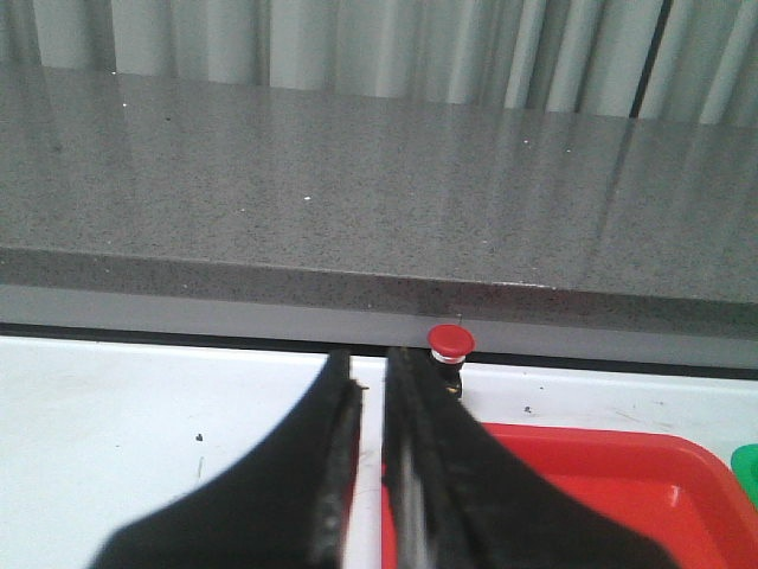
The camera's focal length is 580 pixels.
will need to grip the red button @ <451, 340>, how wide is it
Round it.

Something like 4 cm.

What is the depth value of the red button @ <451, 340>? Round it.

48 cm from the camera.

